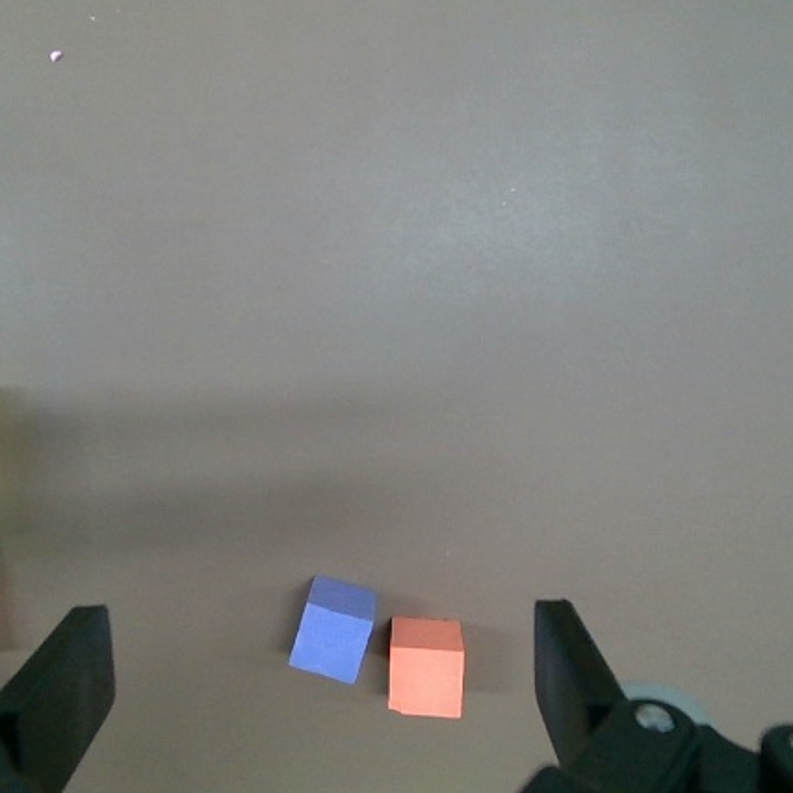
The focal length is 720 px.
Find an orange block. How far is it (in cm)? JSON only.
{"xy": [428, 654], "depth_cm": 60.2}
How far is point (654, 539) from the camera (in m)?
0.643
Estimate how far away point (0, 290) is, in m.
0.643
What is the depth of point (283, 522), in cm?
65.2
